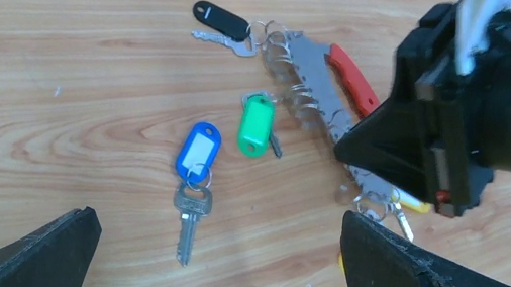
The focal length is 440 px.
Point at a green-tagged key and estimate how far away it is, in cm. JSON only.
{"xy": [259, 111], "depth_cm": 31.5}
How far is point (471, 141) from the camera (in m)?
0.20
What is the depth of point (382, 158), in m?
0.28
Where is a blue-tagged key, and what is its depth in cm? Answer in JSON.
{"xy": [202, 145], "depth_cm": 29.4}
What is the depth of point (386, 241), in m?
0.11
